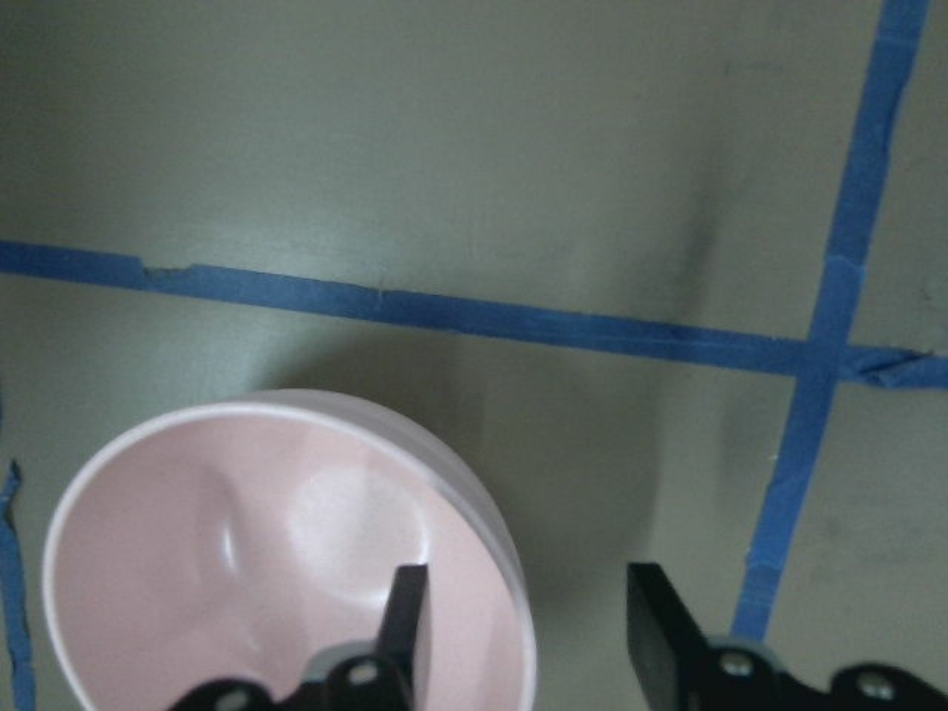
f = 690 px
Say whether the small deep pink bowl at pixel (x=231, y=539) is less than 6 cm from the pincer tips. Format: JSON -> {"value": false}
